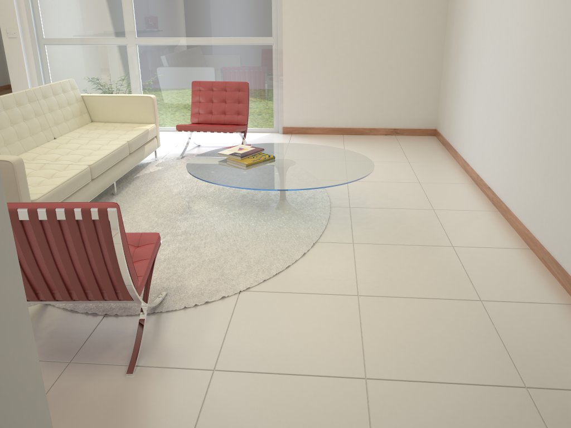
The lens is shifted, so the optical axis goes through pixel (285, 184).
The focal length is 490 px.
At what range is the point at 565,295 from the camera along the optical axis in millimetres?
2881

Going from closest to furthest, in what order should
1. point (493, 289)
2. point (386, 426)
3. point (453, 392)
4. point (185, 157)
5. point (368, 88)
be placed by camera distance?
point (386, 426) < point (453, 392) < point (493, 289) < point (185, 157) < point (368, 88)

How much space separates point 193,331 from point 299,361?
1.96 ft

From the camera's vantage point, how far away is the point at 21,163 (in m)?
3.06

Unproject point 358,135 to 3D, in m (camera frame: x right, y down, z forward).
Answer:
(0.99, -0.67, 6.68)

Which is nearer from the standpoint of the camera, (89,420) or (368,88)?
(89,420)

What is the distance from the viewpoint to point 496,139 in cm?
425

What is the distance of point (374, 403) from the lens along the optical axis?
209cm

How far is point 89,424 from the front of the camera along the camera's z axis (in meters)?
1.99

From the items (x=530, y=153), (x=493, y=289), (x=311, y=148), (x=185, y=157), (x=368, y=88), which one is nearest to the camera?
(x=493, y=289)

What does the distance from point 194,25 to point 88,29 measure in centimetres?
145

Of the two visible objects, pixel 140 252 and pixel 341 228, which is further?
pixel 341 228

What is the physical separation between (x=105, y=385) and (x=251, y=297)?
3.07 feet

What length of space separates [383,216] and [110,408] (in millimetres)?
2569

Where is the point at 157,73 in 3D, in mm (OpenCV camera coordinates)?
(-1750, -1526, 6749)

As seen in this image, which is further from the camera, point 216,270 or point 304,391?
point 216,270

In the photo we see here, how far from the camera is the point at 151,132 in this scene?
523cm

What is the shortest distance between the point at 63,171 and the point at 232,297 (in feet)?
5.92

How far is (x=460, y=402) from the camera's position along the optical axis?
2092mm

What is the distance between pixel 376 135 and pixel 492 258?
11.7 ft

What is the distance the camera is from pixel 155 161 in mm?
5550

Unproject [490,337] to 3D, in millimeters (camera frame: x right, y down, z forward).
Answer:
(1042, 776, 2510)

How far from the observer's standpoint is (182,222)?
3905 mm
